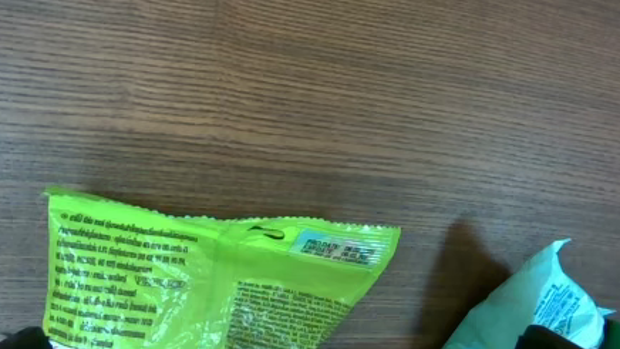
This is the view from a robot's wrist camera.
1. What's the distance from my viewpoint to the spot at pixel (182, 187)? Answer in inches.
8.0
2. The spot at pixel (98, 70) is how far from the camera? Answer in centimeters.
19.2
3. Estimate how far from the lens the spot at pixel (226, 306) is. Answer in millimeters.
179
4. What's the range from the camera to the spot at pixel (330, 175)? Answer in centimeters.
22.4
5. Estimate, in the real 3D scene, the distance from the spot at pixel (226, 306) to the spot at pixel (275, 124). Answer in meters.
0.085
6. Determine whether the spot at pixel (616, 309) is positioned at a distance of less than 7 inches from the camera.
no
